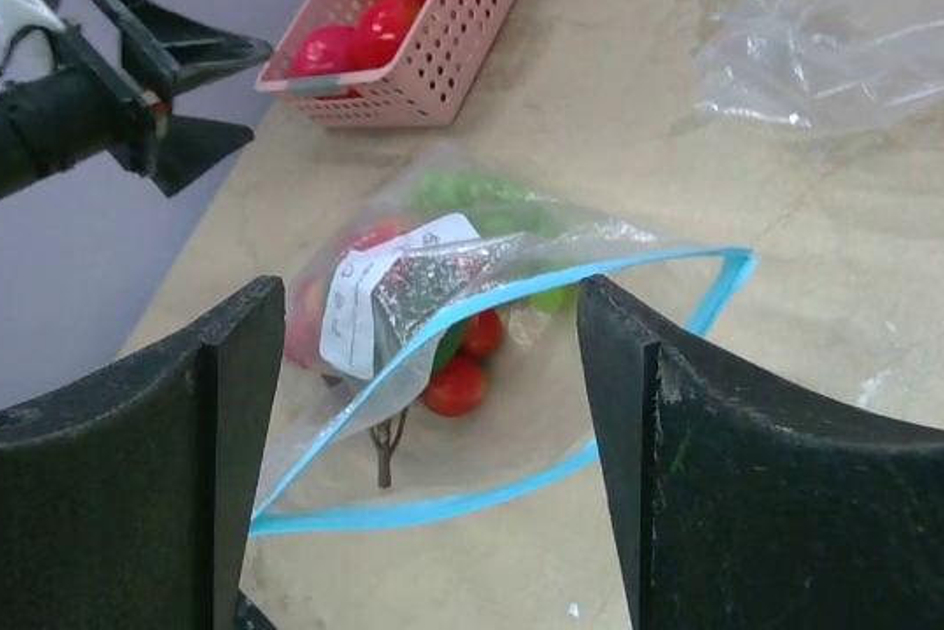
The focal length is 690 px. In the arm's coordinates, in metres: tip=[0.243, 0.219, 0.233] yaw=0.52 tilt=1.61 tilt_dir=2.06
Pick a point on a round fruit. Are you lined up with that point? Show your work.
Round fruit: at (457, 388)
Where the gripper would land if lowered vertically: (763, 542)
Gap right in the image ≈ -0.126 m
Gap up in the image ≈ 0.095 m
Image right, in the arm's axes = (cos(yaw), sin(yaw)) = (cos(0.52), sin(0.52)) = (0.868, 0.497)
Image up, in the arm's axes = (-sin(yaw), cos(yaw)) = (-0.497, 0.868)
Move = gap right × image right + gap up × image up = -0.126 × (0.868, 0.497) + 0.095 × (-0.497, 0.868) = (-0.157, 0.020) m
New position = tip + move = (0.243, 0.219) + (-0.157, 0.020) = (0.086, 0.239) m
Length of the move = √((-0.157)² + 0.020²) = 0.158 m
Lined up (within 0.02 m)? 0.158 ≥ 0.02, so no
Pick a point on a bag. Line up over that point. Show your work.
Bag: at (457, 243)
Where the gripper would land if lowered vertically: (763, 542)
Gap right in the image ≈ -0.081 m
Gap up in the image ≈ 0.136 m
Image right, in the arm's axes = (cos(yaw), sin(yaw)) = (cos(0.52), sin(0.52)) = (0.868, 0.497)
Image up, in the arm's axes = (-sin(yaw), cos(yaw)) = (-0.497, 0.868)
Move = gap right × image right + gap up × image up = -0.081 × (0.868, 0.497) + 0.136 × (-0.497, 0.868) = (-0.138, 0.078) m
New position = tip + move = (0.243, 0.219) + (-0.138, 0.078) = (0.105, 0.297) m
Length of the move = √((-0.138)² + 0.078²) = 0.159 m
Already lined up (within 0.02 m)? 0.159 ≥ 0.02, so no
